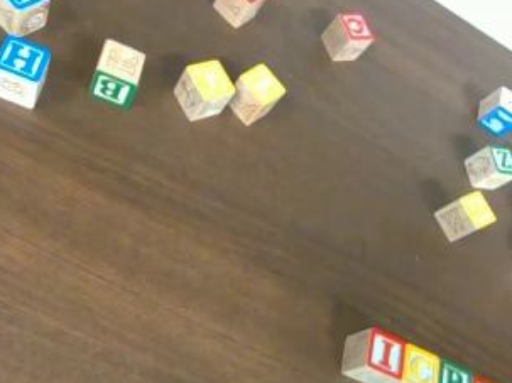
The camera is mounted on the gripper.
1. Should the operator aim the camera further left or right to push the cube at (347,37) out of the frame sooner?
Left
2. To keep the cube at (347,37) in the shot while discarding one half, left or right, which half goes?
Left
